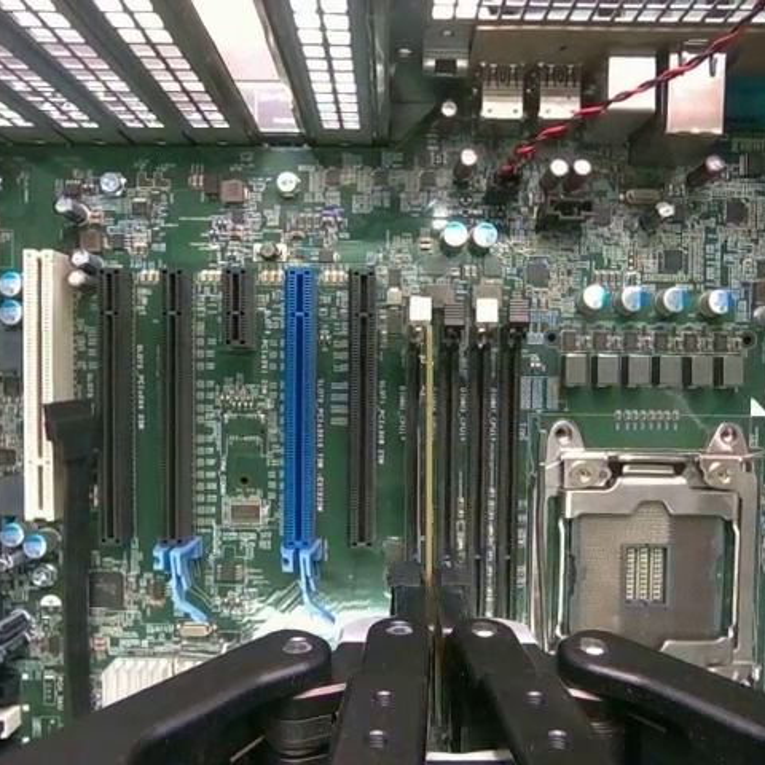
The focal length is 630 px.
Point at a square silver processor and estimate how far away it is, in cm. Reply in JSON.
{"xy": [641, 534], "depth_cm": 20.9}
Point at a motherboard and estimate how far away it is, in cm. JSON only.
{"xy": [357, 362], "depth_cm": 20.7}
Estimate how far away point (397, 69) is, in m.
0.193
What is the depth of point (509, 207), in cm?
20.9
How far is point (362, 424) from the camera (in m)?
0.207
